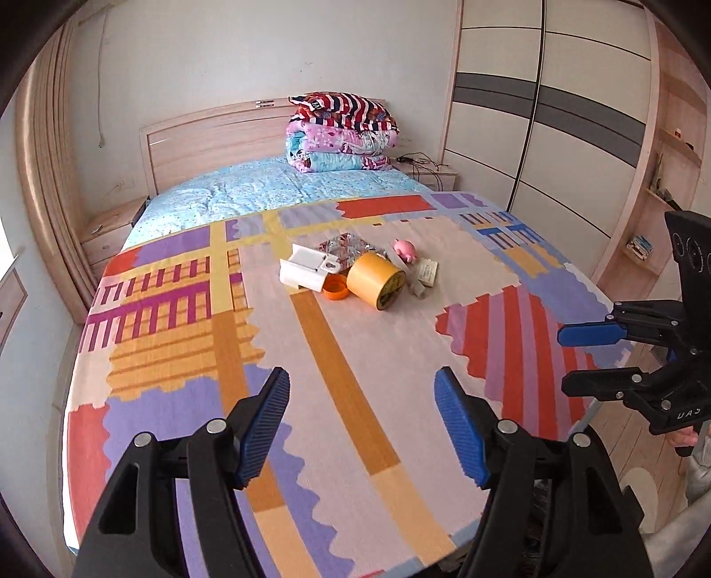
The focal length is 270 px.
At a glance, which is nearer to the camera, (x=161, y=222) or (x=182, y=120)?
(x=161, y=222)

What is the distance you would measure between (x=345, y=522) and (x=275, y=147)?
2.027 m

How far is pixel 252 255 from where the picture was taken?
0.331 meters

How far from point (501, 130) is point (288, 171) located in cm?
156.9

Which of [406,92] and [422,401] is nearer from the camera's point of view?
[422,401]

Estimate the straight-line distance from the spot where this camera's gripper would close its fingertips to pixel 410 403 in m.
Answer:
0.101

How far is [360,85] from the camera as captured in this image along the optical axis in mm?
1516

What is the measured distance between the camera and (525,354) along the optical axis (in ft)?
0.834

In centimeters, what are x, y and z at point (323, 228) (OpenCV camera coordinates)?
(-5.8, -11.1, 38.9)

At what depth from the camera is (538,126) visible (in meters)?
1.265

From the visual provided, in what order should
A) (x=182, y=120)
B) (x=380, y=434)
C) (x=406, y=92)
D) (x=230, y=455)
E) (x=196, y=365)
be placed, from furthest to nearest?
(x=406, y=92) → (x=182, y=120) → (x=196, y=365) → (x=380, y=434) → (x=230, y=455)

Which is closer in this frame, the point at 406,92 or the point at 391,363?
the point at 391,363

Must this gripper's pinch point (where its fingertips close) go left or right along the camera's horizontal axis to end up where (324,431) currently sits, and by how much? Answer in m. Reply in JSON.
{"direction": "left", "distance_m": 0.029}

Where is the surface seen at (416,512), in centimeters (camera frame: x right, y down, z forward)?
(3.7, 14.5, 14.6)

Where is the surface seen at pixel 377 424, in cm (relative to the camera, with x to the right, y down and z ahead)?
(1.1, 9.3, 19.6)

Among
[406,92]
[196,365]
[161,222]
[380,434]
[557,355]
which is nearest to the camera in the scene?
[380,434]

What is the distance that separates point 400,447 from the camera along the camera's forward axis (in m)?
0.183

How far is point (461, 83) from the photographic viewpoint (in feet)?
5.332

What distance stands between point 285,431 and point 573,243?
6.291ft

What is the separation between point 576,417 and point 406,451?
0.186 meters

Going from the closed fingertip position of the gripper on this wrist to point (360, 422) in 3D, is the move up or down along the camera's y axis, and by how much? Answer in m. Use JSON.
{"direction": "down", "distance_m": 0.056}

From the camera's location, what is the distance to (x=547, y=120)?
1184mm

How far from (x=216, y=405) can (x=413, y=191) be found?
4.777 ft

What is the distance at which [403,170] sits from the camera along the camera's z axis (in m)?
1.753

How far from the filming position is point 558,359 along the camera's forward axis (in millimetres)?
251

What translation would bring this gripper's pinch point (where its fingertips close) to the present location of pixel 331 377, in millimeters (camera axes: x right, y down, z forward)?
(-26, 27, 92)

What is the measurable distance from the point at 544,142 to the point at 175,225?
86.45 inches
